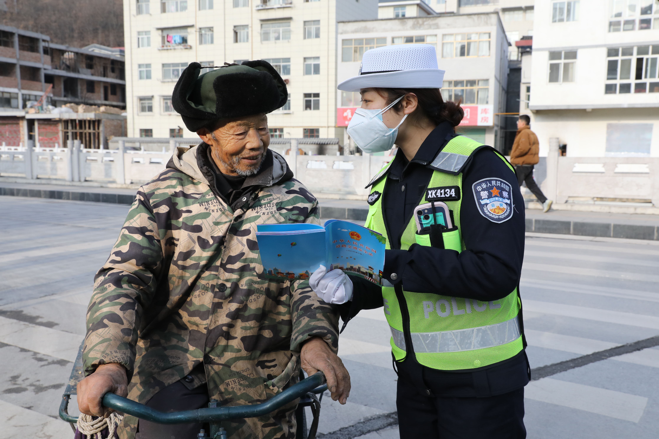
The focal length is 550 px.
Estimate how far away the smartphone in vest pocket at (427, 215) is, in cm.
161.1
